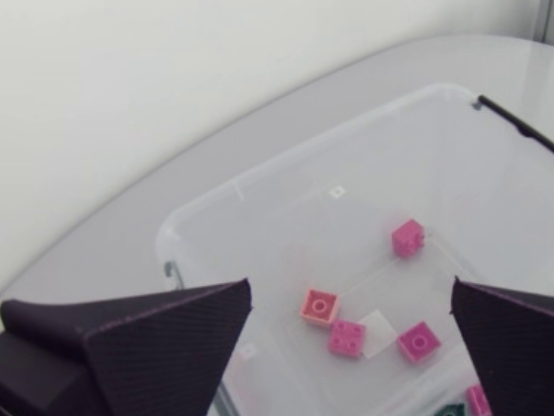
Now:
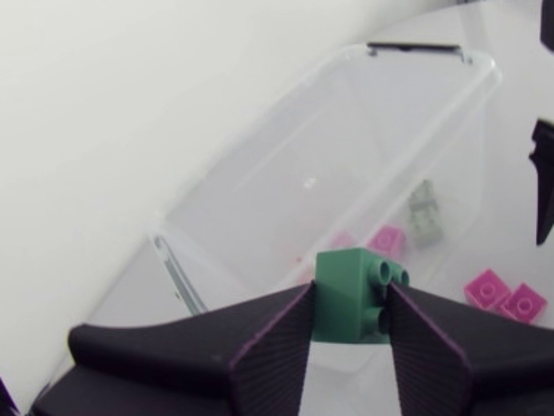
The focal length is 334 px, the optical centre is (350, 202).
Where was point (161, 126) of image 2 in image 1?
[187, 60]
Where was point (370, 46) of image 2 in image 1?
[479, 100]
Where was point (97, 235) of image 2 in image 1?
[82, 161]
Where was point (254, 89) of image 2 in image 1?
[300, 50]
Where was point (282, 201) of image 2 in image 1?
[314, 232]
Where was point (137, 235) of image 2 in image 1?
[125, 171]
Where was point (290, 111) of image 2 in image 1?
[363, 138]
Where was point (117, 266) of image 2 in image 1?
[94, 198]
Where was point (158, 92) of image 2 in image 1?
[196, 22]
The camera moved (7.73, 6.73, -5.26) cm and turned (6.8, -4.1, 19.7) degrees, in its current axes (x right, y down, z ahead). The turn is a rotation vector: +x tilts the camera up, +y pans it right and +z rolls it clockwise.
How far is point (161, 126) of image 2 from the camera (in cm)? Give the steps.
Same point in image 1: (187, 60)
Lens distortion: too large to triangulate
Estimated depth ≈ 54.4 cm
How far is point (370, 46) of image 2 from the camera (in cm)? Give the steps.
Same point in image 1: (479, 100)
Lens distortion: too large to triangulate
Estimated depth ≈ 31.4 cm
